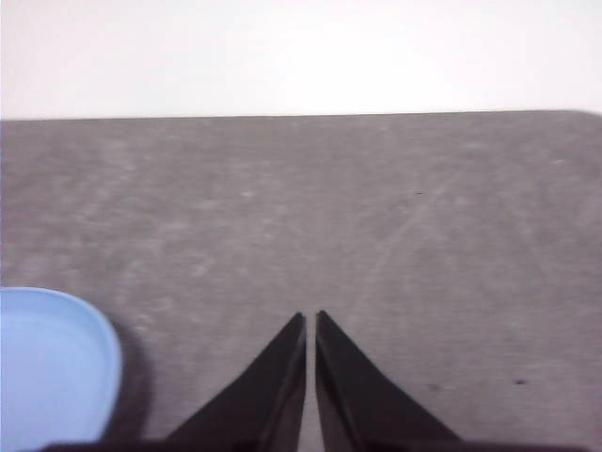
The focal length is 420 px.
d(the spot at (146, 402), the blue plate @ (51, 362)) (centimeters): 7.3
the blue plate @ (51, 362) depth estimate (centimeters): 26.6
true distance the spot at (165, 158) to the spot at (85, 234) (centimeters): 18.0
